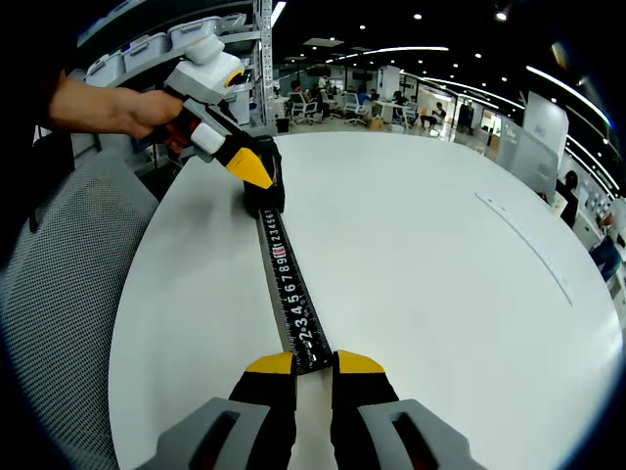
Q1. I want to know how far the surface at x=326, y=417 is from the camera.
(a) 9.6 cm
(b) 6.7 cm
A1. a

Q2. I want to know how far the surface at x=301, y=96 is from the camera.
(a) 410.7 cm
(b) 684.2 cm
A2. a

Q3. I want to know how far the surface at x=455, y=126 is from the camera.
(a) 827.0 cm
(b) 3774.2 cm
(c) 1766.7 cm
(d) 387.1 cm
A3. d

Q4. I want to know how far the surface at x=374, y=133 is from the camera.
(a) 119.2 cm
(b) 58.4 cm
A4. b

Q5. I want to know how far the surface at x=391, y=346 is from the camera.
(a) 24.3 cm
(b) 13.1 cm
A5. b

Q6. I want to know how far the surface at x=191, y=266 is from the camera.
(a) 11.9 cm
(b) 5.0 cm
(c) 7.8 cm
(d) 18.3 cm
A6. d

